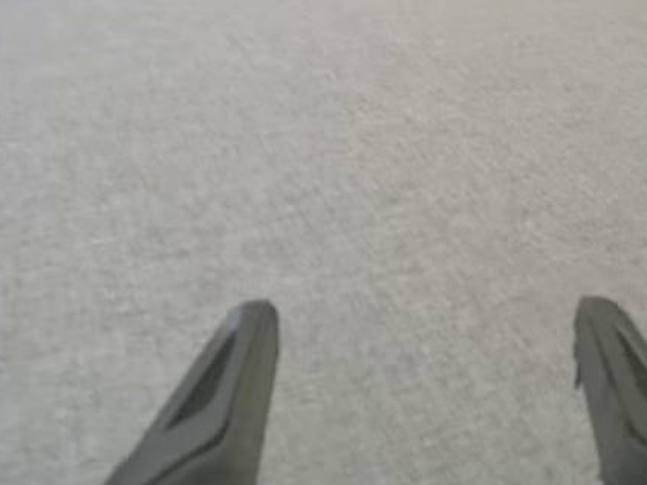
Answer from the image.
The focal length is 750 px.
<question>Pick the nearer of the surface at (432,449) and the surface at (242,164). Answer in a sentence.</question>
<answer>Out of the surface at (432,449) and the surface at (242,164), closest to the camera is the surface at (432,449).</answer>
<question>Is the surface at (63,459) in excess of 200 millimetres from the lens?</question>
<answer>Nope.</answer>
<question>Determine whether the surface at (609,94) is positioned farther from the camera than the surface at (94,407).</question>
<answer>Yep.</answer>
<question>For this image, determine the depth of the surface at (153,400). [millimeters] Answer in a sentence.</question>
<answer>The surface at (153,400) appears at a camera distance of 132 millimetres.</answer>
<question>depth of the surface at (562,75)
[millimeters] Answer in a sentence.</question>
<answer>The range from the camera to the surface at (562,75) is 232 millimetres.</answer>
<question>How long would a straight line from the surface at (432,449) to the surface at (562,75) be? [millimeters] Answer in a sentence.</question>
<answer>As the crow flies, the surface at (432,449) to the surface at (562,75) is 151 millimetres.</answer>
